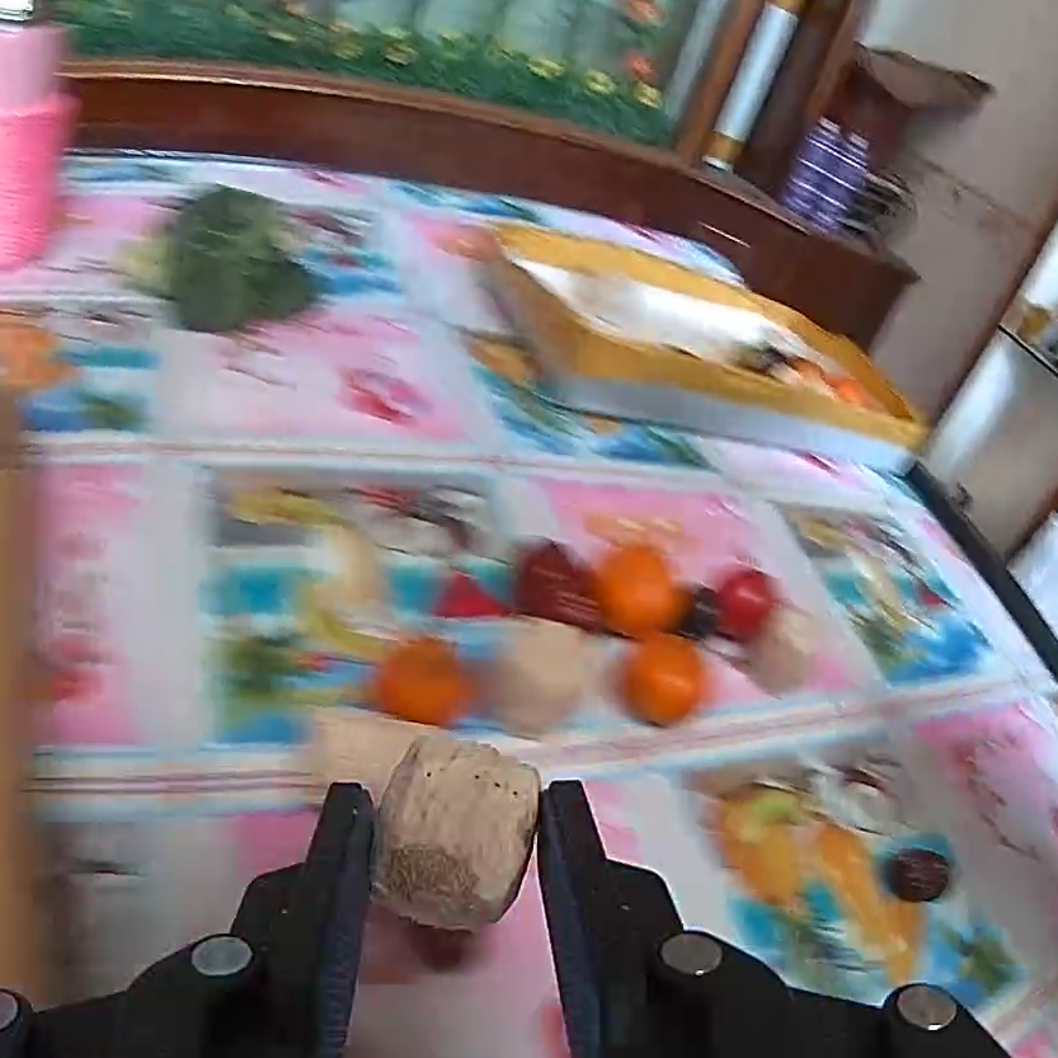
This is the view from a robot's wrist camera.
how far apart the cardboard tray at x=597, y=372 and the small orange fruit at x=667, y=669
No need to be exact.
19 cm
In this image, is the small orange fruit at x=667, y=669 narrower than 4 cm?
yes
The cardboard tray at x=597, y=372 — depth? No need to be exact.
39 cm
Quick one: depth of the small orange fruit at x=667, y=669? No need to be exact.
26 cm
